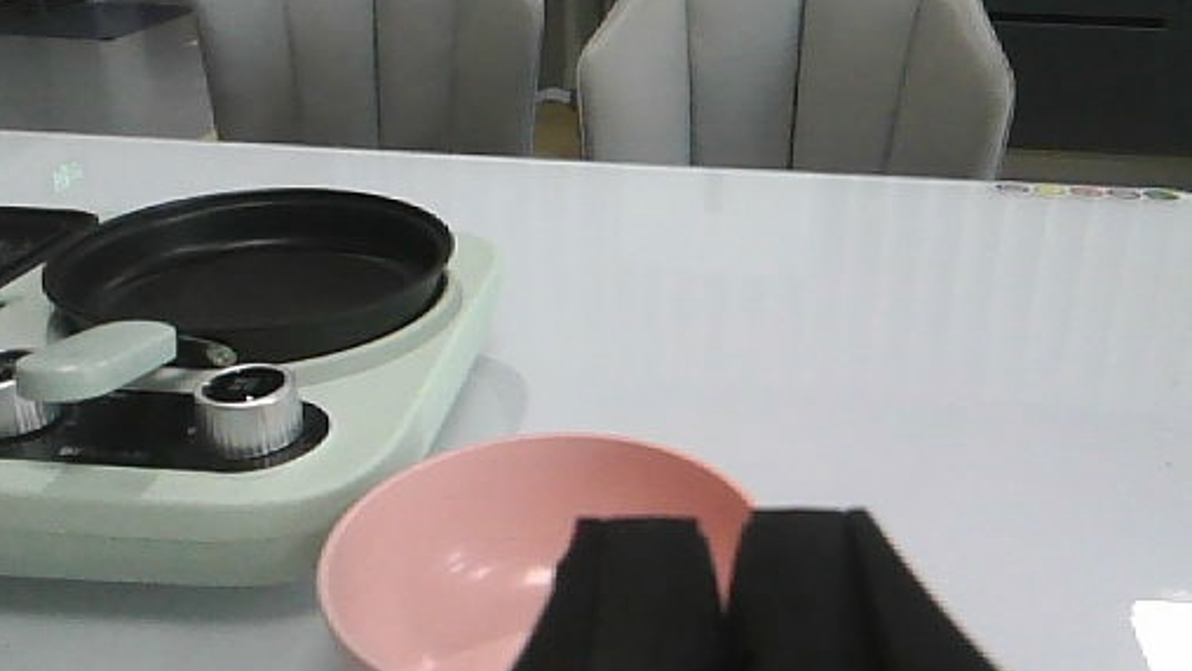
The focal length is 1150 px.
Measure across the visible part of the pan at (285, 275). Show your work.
Actual span: about 15.8 cm
Edges: (43, 284), (444, 269)
Apparent span = sqrt((444 - 43)^2 + (284 - 269)^2) = 401 px
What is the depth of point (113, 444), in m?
0.384
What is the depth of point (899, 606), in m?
0.093
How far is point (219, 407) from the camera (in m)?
0.377
